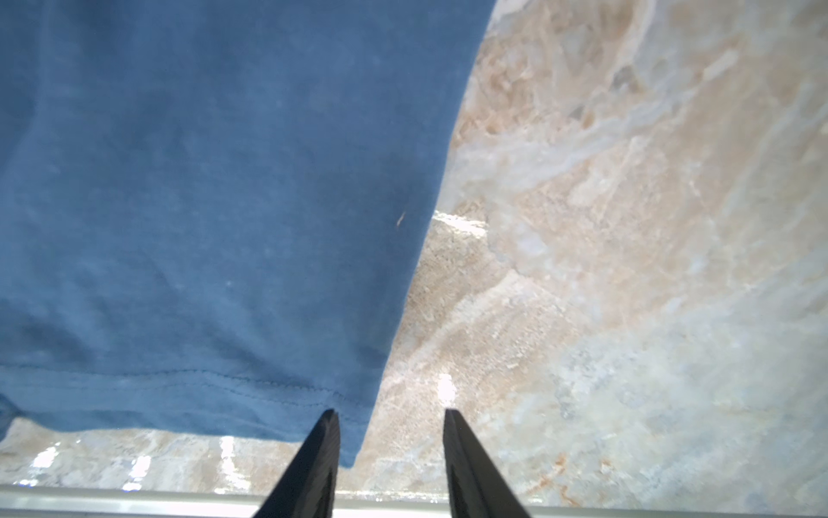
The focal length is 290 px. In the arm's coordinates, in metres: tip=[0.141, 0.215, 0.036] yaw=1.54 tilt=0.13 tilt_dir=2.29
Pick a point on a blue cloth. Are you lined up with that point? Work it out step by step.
Blue cloth: at (225, 141)
Spot straight below the gripper: (394, 361)
Gap right in the picture ~ -0.048 m
Gap up in the picture ~ 0.081 m
Picture right, in the arm's axes = (cos(yaw), sin(yaw)) = (cos(1.54), sin(1.54)) = (0.031, 1.000)
Picture up, in the arm's axes = (-sin(yaw), cos(yaw)) = (-1.000, 0.031)
Move = gap right * picture right + gap up * picture up = -0.048 * (0.031, 1.000) + 0.081 * (-1.000, 0.031) = (-0.082, -0.045) m
Target = tip + move = (0.141, 0.215) + (-0.082, -0.045) = (0.059, 0.170) m
Length of the move = sqrt((-0.082)**2 + (-0.045)**2) = 0.094 m
Lined up (within 0.02 m)? 0.094 >= 0.02, so no
